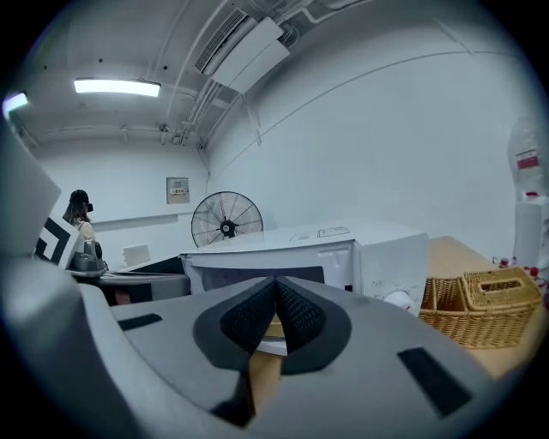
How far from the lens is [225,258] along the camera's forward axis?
212 millimetres

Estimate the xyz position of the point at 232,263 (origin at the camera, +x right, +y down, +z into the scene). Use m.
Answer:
(-0.074, 0.081, 0.207)

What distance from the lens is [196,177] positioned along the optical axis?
2847 millimetres

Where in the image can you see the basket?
(481, 304)

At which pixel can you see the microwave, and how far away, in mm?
(342, 249), 149 mm

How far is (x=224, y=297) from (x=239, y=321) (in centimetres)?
1.8

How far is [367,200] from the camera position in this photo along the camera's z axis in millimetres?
913

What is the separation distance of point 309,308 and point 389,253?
104mm

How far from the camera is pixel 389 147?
28.92 inches

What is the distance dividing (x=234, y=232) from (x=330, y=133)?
1449mm

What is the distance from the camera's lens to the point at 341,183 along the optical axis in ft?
3.417

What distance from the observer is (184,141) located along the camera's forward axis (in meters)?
2.621

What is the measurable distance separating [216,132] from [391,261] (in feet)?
11.775

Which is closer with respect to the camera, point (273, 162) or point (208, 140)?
point (273, 162)

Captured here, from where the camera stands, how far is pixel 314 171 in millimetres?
1199

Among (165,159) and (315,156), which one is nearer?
(315,156)

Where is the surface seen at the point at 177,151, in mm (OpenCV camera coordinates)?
(-2451, -1614, 2570)

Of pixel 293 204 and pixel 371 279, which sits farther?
pixel 293 204

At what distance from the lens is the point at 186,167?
2.702 meters
